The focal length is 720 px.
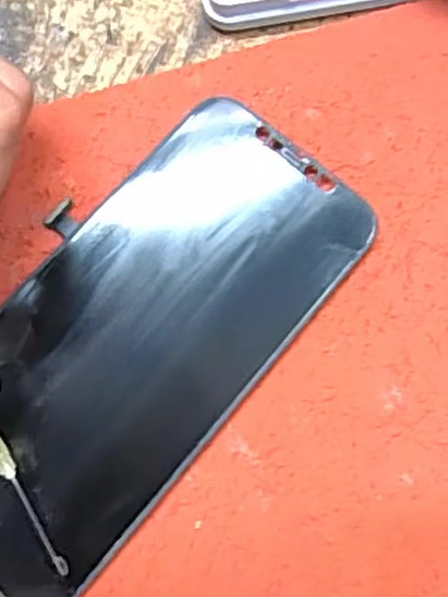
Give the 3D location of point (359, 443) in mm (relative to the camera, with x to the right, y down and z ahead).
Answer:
(41, 43, 225)

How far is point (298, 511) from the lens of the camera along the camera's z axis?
0.222 m

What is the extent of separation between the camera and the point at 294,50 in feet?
0.825

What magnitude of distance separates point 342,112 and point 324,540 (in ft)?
0.451

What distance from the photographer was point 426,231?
236 mm

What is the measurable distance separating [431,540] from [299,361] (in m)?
0.064

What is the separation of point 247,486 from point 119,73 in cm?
14.9

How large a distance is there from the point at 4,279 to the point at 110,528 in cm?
8.4

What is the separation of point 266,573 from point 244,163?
126mm

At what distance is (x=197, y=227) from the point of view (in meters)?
0.238

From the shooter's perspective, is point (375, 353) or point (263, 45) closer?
point (375, 353)

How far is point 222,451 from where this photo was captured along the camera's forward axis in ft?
0.743

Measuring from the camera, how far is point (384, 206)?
0.239m

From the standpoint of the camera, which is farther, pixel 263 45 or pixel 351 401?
pixel 263 45

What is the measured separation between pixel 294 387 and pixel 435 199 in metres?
0.078

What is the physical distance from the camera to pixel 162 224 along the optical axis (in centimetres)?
23.9

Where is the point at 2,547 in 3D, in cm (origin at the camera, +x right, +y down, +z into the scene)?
(-6.3, 7.0, 22.1)

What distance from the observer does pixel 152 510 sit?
0.223 metres

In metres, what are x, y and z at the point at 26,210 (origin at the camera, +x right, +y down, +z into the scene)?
(-0.066, -0.030, 0.243)

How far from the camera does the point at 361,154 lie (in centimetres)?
24.2
